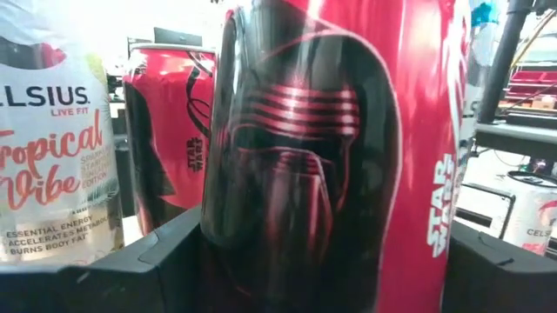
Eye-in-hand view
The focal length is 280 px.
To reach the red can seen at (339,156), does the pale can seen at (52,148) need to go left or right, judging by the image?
right
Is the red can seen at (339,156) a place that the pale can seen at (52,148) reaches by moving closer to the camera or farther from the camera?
closer
